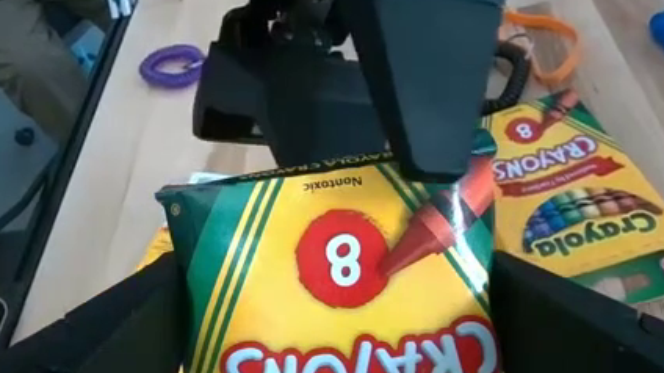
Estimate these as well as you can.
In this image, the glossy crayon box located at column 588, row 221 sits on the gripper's right.
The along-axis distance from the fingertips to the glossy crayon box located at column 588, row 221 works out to 107 millimeters.
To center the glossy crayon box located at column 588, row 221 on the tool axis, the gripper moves 118 millimeters to the right and 40 millimeters down.
